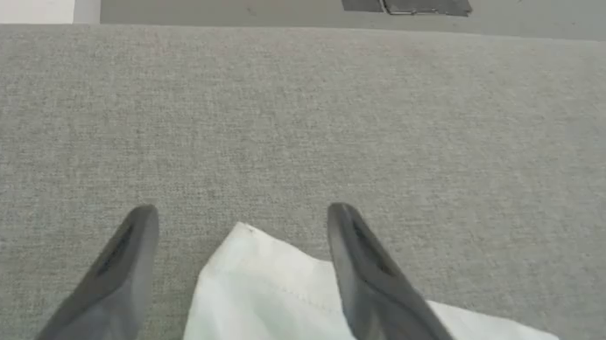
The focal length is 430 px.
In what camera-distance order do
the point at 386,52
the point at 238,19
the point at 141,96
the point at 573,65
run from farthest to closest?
the point at 238,19 → the point at 573,65 → the point at 386,52 → the point at 141,96

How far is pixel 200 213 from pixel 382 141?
93 mm

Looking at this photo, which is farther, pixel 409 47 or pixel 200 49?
pixel 409 47

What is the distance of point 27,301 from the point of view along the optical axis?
0.411 ft

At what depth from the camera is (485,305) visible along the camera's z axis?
174 millimetres

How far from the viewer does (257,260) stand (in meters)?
0.156

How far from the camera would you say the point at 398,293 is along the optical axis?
3.24 inches

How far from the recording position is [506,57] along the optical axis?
276 mm

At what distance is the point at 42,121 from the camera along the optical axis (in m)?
0.161

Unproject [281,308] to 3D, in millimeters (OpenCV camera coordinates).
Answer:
(-7, 49, 149)

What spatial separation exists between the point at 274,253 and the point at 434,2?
2.788 ft

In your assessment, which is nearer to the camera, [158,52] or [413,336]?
[413,336]

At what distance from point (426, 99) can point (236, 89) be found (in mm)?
99

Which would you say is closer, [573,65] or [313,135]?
[313,135]

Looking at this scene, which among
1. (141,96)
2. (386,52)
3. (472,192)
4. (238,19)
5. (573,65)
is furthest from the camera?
(238,19)

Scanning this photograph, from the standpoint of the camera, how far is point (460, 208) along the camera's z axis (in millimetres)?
197

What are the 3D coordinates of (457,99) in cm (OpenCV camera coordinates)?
(7.9, -3.7, 23.9)

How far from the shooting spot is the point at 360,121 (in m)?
0.210

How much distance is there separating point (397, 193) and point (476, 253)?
0.128ft

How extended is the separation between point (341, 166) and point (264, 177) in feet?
0.116

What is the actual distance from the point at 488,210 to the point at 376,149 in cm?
5.4

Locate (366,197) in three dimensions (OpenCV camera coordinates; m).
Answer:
(0.026, 0.011, 0.186)

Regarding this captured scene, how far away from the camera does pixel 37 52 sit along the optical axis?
18.0 cm
